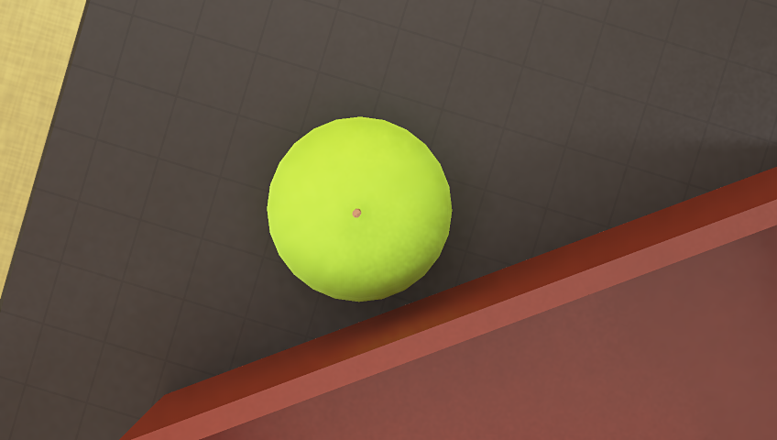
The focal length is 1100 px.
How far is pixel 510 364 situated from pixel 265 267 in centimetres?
9.5

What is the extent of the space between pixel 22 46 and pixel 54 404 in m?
0.932

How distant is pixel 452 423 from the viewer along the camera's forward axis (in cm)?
39.5

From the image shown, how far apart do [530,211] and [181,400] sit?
0.456 feet

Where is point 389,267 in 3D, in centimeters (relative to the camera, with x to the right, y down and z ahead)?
(0.0, 1.5, 34.5)

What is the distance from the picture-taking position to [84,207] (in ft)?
1.296

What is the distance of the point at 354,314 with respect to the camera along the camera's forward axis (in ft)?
1.302

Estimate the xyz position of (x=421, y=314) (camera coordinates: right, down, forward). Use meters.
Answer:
(0.011, 0.031, 0.356)

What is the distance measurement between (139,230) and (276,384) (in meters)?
0.101

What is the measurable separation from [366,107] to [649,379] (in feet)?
0.462

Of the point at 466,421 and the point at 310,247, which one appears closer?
the point at 310,247

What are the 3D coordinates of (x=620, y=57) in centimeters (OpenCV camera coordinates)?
(8.3, -5.8, 39.3)

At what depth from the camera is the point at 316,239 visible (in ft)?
1.122

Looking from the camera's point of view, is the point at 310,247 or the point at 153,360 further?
the point at 153,360

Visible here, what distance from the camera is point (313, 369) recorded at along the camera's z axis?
0.326m

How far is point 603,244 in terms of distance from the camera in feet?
1.187

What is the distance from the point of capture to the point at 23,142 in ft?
4.093

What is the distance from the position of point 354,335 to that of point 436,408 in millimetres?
49

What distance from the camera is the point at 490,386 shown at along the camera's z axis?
1.295 ft

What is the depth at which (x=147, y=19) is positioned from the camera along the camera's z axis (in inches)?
15.44
